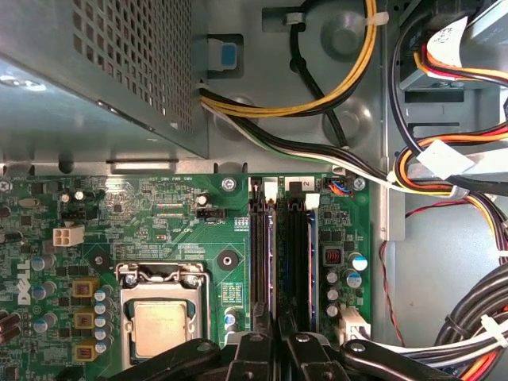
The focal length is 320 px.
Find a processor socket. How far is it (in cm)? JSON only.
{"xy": [163, 325], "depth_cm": 17.5}
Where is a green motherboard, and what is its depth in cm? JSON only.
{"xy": [159, 215], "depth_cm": 18.0}
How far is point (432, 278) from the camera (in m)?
0.189
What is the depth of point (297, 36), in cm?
18.4
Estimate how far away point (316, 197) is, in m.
0.156
